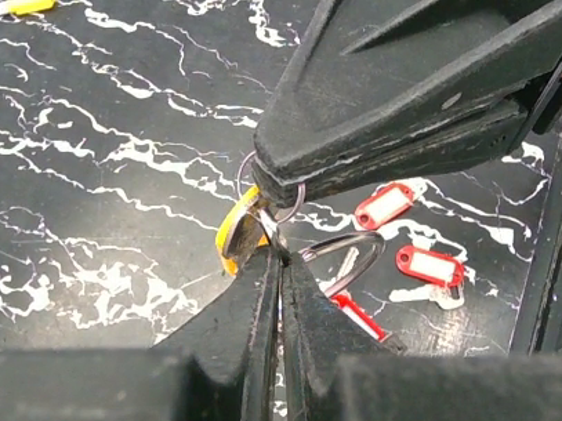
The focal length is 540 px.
the spot at pixel 553,65 or the spot at pixel 390,338 in front	the spot at pixel 553,65
the spot at pixel 541,240 depth from viewpoint	40 cm
depth reading for the spot at pixel 495,282	39 cm
